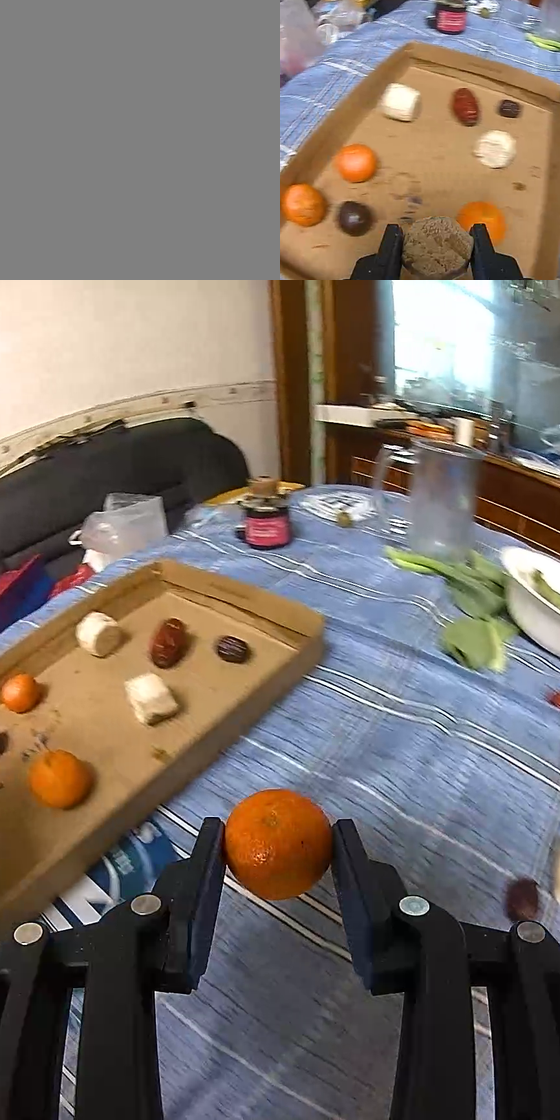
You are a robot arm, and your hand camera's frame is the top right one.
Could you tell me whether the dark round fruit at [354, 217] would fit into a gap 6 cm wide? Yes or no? yes
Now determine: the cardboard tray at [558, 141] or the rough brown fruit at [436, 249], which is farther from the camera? the cardboard tray
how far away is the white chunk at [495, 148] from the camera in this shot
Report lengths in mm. 247 mm
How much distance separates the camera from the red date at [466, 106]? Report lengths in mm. 287 mm
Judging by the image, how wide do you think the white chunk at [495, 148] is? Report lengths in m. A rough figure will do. 0.04 m
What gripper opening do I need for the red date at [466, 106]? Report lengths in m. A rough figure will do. 0.03 m
